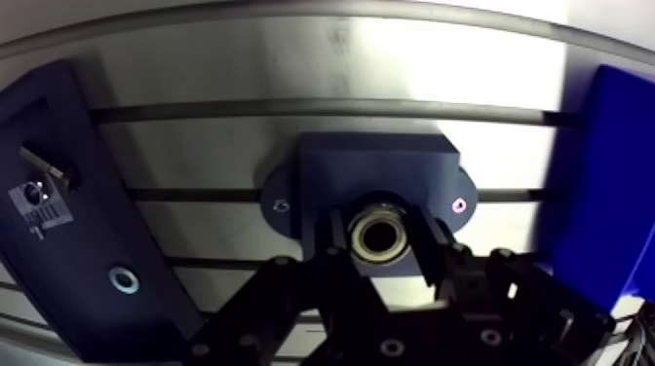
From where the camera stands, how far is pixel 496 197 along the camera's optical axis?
0.208 m

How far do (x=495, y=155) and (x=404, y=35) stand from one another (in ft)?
0.278

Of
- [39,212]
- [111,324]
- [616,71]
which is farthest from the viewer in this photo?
[111,324]

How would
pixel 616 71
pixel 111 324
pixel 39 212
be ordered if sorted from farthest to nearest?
pixel 111 324 > pixel 39 212 > pixel 616 71

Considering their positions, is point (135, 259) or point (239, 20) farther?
point (135, 259)

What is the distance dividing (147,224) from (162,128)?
0.066m

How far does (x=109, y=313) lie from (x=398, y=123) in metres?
0.250

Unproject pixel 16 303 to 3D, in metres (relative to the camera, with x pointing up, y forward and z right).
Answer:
(-0.114, 0.266, -0.289)

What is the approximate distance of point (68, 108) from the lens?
0.159 meters

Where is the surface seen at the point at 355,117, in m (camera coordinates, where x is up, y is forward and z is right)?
(0.035, 0.184, 0.021)

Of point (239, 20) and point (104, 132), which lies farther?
point (104, 132)

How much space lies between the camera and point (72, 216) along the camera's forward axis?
0.679ft

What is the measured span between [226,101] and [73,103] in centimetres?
8.4

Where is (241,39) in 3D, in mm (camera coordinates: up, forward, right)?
(70, 165, -34)

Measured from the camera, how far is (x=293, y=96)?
17.8cm

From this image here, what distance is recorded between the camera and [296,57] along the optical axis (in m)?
0.169

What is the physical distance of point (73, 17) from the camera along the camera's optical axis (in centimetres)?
15.5

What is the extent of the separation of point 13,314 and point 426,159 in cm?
40.3

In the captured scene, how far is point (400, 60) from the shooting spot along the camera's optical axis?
0.169 meters

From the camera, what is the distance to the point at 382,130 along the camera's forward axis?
7.32 inches

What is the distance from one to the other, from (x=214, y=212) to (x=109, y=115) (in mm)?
85

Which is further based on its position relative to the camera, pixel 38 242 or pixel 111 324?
pixel 111 324

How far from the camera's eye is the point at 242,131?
188mm
